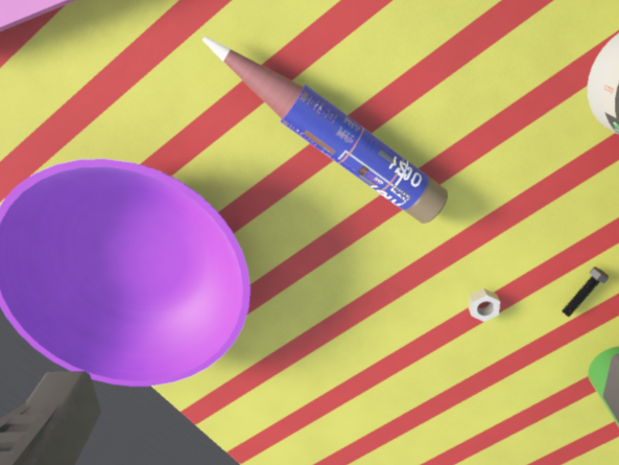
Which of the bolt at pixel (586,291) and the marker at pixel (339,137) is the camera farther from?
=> The bolt.
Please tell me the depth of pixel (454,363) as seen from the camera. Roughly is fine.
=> 29 centimeters.
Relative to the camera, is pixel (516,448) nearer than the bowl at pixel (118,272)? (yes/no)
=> No.
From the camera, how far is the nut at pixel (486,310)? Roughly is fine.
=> 27 centimeters.
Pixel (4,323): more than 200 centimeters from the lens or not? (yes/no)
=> No.
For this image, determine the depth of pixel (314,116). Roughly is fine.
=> 22 centimeters.
